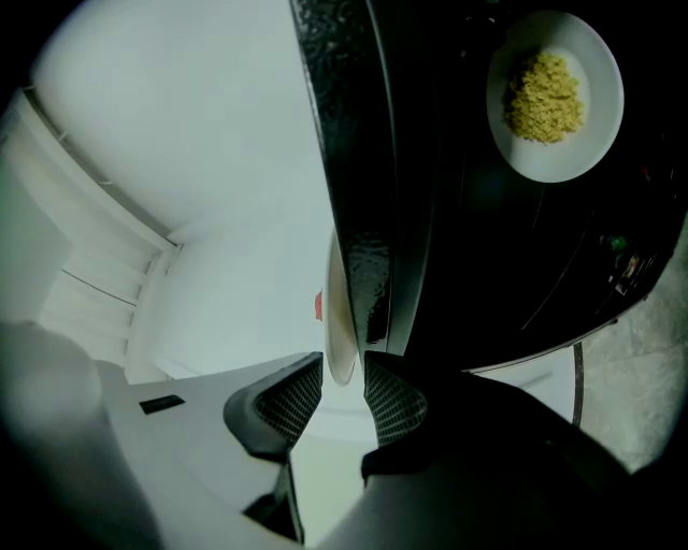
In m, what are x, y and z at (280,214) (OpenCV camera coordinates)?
(-0.362, -0.335, 0.851)

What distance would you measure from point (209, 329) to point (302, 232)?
723mm

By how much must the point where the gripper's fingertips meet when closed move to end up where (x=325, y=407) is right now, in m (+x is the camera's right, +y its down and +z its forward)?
(-0.060, 0.418, 0.366)

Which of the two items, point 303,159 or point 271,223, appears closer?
point 303,159

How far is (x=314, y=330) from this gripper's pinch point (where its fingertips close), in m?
0.522

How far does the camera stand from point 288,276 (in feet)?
2.278

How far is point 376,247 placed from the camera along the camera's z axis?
6.7 centimetres

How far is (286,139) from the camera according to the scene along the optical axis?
0.534m

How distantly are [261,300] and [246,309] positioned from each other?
96 mm

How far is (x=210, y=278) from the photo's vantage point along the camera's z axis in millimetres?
830

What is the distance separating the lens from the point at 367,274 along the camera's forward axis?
0.251 feet

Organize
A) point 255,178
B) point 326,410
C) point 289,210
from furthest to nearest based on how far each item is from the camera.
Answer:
point 289,210 > point 255,178 > point 326,410

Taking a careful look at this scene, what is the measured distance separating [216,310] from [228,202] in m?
0.630

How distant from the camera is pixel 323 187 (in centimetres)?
74.8

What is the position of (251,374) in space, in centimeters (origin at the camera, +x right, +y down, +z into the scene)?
(-39.1, 42.4, 56.2)

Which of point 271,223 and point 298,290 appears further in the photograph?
point 271,223

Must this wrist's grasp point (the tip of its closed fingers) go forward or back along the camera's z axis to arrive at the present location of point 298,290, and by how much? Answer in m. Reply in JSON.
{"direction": "forward", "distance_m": 0.554}

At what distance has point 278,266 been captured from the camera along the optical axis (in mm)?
726

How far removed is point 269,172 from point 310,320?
0.711 meters

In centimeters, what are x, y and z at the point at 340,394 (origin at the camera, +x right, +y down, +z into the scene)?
(-1.4, 42.0, 48.6)

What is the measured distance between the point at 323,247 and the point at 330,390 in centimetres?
56.4

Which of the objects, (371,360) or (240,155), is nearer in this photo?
(371,360)

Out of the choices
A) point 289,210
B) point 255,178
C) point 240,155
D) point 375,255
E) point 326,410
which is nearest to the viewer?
point 375,255

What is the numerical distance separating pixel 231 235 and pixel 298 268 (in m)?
0.609

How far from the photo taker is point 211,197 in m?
0.754

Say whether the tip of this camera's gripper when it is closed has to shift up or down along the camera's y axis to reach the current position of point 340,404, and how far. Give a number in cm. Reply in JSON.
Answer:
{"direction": "down", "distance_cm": 39.9}

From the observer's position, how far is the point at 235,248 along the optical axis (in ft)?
2.804
